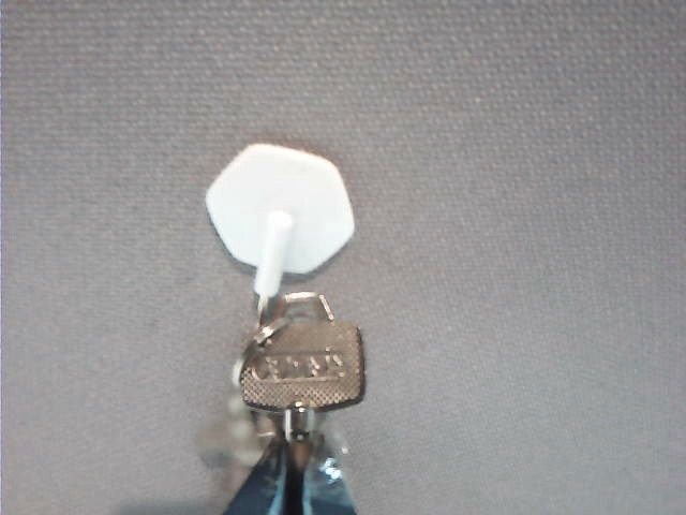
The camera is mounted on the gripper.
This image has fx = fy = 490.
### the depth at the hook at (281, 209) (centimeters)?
around 10.5 centimeters

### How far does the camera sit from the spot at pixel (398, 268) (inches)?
around 4.6 inches

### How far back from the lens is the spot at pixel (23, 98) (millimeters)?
around 95 millimeters

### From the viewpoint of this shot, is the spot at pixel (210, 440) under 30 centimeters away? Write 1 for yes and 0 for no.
1

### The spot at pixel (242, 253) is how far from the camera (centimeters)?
around 11.2 centimeters

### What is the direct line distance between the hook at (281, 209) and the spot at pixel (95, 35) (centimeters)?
around 4.6 centimeters

